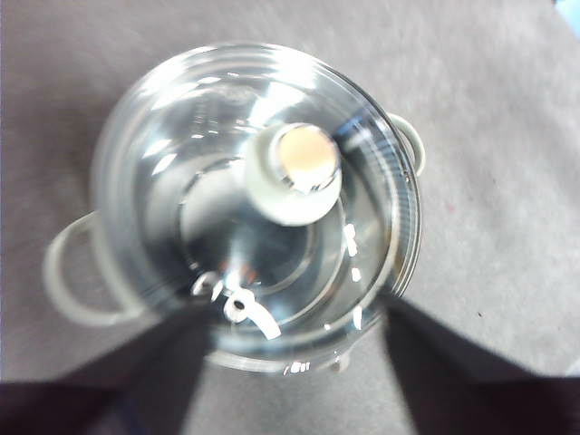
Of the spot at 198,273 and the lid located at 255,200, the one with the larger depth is the spot at 198,273.
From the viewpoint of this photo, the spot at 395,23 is 59cm away.
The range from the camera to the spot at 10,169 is 37cm.
